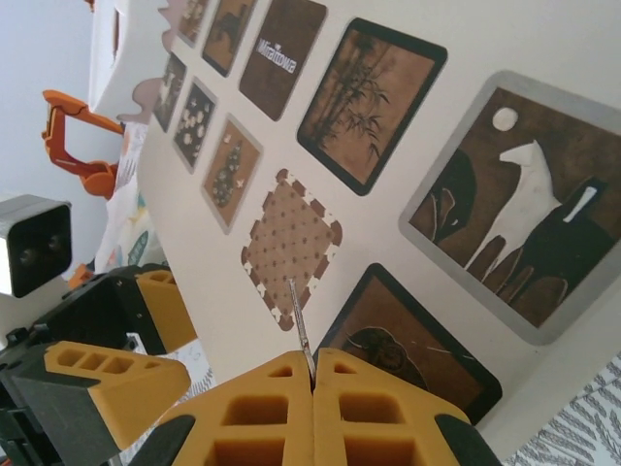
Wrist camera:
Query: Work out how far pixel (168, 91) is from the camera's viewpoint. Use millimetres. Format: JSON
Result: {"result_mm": 221}
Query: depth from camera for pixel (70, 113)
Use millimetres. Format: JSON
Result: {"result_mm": 626}
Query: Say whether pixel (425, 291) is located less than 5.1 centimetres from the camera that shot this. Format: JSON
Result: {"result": false}
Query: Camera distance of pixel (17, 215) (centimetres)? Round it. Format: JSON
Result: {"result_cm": 18}
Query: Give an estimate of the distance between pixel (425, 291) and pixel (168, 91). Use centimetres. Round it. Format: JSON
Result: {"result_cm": 20}
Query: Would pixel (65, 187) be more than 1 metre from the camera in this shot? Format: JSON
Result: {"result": false}
